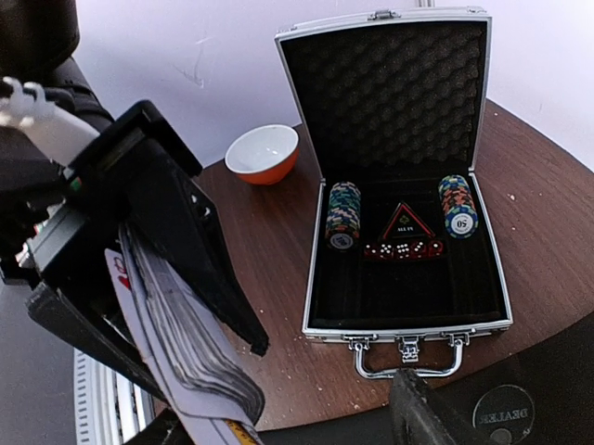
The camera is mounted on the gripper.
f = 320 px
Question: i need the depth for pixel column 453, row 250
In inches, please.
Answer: approx. 13.0in

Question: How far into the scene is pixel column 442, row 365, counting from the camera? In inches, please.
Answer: approx. 10.2in

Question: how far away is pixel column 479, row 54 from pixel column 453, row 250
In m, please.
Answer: approx. 0.216m

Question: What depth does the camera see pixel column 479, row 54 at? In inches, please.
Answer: approx. 9.7in

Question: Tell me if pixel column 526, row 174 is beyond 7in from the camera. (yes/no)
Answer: yes

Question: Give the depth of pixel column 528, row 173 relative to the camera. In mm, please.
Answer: approx. 378mm

